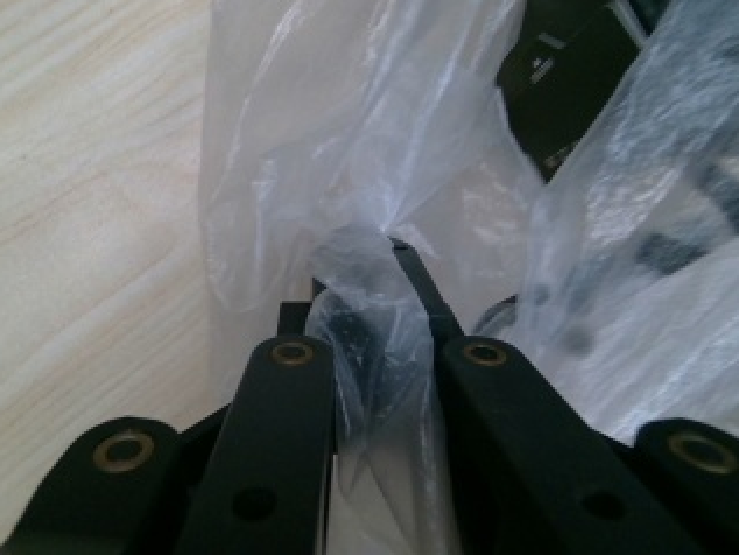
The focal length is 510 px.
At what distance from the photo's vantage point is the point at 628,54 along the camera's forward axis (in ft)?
0.44

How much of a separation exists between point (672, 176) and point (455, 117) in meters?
0.06

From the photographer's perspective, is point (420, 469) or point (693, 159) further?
point (693, 159)

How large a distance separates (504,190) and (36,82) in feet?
0.42

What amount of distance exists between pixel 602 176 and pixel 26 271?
151mm

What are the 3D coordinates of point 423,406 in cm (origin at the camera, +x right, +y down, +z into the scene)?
(0.8, 2.1, 8.2)

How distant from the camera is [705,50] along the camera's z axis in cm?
14.2

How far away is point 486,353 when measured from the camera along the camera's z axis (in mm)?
80

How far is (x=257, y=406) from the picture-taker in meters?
0.06

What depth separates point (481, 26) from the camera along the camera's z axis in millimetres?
142

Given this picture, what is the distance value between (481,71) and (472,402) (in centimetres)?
10.5

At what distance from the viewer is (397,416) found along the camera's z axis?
84mm

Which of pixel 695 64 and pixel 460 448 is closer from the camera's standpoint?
pixel 460 448

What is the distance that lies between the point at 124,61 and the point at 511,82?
10.5 cm

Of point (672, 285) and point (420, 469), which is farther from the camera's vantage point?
point (672, 285)

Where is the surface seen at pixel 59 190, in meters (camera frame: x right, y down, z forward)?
(-0.082, -0.023, 0.127)

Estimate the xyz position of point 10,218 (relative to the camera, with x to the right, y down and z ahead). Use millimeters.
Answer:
(-94, -16, 124)

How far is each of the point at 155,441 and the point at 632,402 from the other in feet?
0.35

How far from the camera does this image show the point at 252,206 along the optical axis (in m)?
0.12

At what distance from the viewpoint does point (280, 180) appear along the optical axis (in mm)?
127

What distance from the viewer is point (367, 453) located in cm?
8.7
